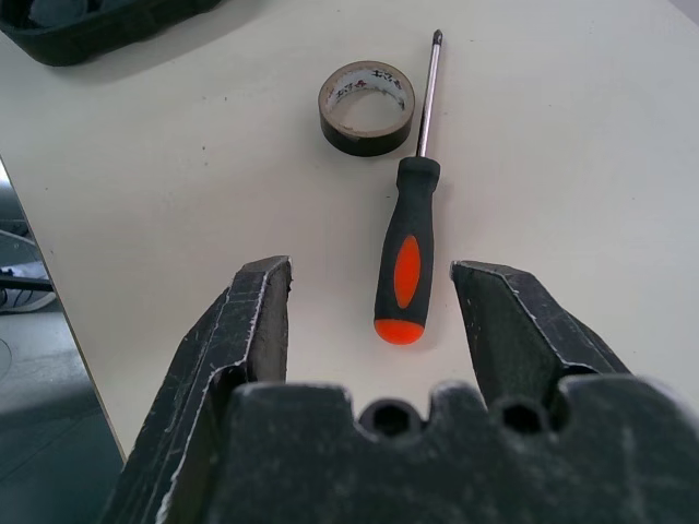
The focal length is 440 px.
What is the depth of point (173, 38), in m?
0.269
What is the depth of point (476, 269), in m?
0.093
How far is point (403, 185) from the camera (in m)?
0.218
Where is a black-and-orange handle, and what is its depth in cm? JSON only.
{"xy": [401, 306], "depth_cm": 18.9}
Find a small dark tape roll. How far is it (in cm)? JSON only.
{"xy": [360, 75], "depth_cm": 24.4}
